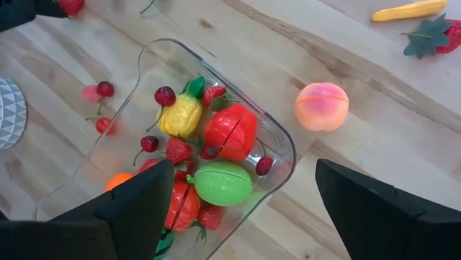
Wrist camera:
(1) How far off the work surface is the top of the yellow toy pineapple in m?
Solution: About 0.048 meters
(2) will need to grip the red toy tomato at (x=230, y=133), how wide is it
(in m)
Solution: About 0.057 meters
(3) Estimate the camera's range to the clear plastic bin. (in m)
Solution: About 0.325 meters
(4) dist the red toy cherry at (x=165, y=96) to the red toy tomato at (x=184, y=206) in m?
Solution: About 0.124 meters
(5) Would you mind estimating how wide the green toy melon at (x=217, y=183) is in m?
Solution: About 0.057 meters
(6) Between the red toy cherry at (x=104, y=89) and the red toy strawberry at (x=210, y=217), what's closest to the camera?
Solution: The red toy strawberry
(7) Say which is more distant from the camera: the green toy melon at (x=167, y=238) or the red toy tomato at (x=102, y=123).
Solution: The red toy tomato
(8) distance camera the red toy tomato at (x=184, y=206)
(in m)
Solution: About 0.262 meters
